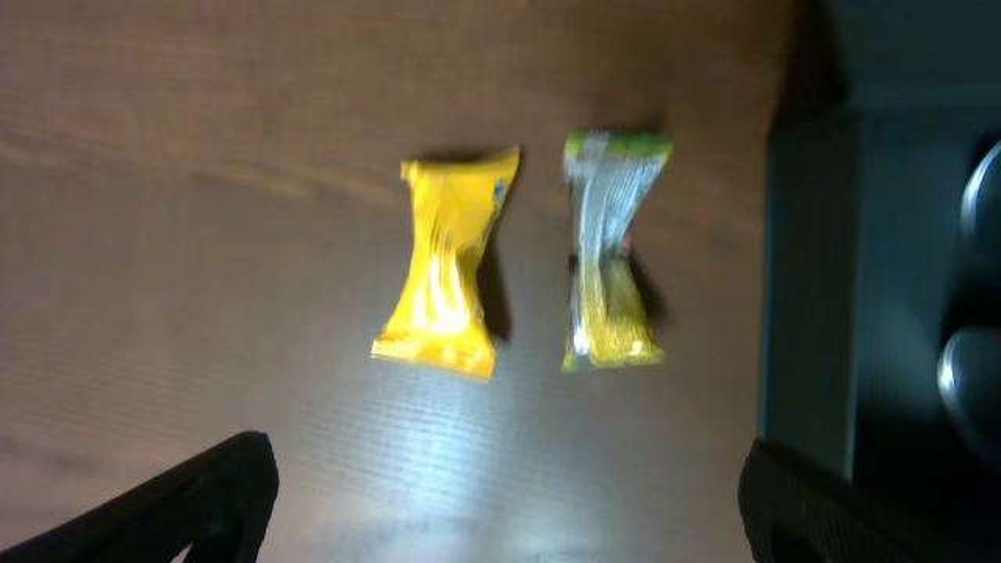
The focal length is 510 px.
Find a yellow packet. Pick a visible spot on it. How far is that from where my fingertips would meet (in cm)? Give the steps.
Where the fingertips would meet: pixel (499, 462), depth ≈ 9.5 cm
Yellow packet: pixel (432, 335), depth ≈ 26.1 cm
Ahead = object depth - fingertip depth = 26.1 - 9.5 = 16.6 cm
Right of the fingertips ≈ -3.6 cm
Down from the fingertips ≈ -0.7 cm
Distance = sqrt(ahead^2 + right^2 + down^2) = sqrt(16.6^2 + (-3.6)^2 + (-0.7)^2) = 17.0 cm
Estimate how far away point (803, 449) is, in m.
0.234
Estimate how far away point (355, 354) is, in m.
0.301
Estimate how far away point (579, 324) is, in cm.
25.4
